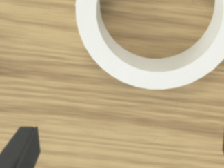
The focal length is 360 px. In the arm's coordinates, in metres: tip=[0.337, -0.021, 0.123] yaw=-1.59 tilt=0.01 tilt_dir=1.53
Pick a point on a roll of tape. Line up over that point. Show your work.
Roll of tape: at (182, 62)
Going straight down, the gripper lands at: (132, 32)
Offset right in the picture ≈ 0.032 m
Offset up in the picture ≈ -0.015 m
Picture right, in the arm's axes = (cos(yaw), sin(yaw)) = (cos(-1.59), sin(-1.59)) = (-0.019, -1.000)
Picture up, in the arm's axes = (-sin(yaw), cos(yaw)) = (1.000, -0.019)
Move = offset right × picture right + offset up × picture up = 0.032 × (-0.019, -1.000) + (-0.015) × (1.000, -0.019) = (-0.016, -0.032) m
Goal = tip + move = (0.337, -0.021) + (-0.016, -0.032) = (0.321, -0.053) m
Distance to move = √((-0.016)² + (-0.032)²) = 0.036 m
Lined up already (within 0.02 m)? 0.036 ≥ 0.02, so no
